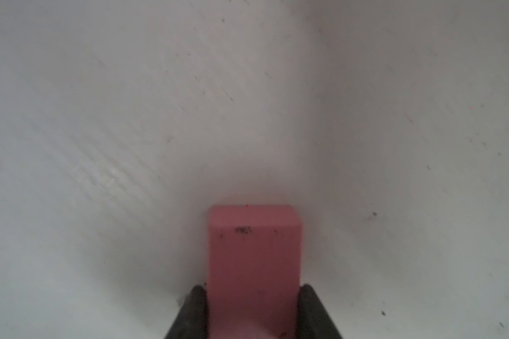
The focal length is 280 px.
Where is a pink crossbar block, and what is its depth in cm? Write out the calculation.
Location: (256, 235)
Endpoints: (208, 299), (296, 301)
Apparent size = sqrt((296 - 208)^2 + (301 - 299)^2) = 88 px
Real size: about 2.7 cm
Depth = focal length * real size / apparent size = 280 * 2.7 / 88 = 8.6 cm
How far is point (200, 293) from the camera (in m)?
0.089
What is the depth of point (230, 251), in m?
0.079
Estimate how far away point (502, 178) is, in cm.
9.9
